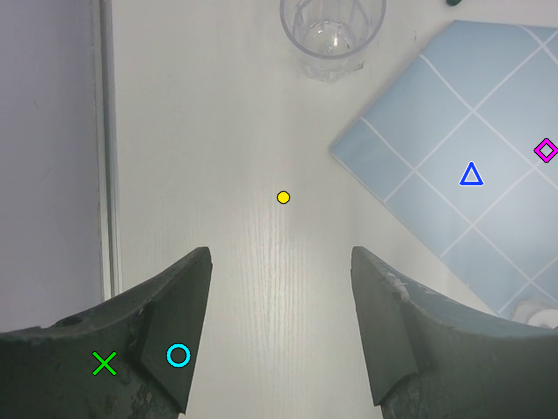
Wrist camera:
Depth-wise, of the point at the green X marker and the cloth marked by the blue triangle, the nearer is the point at the green X marker.
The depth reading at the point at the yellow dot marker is 0.366m.
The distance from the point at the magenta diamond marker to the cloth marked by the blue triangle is 0.075m.
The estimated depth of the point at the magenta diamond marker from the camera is 0.339m.
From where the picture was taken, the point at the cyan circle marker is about 0.102m away.
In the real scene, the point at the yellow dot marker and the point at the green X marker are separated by 0.309m, point to point.
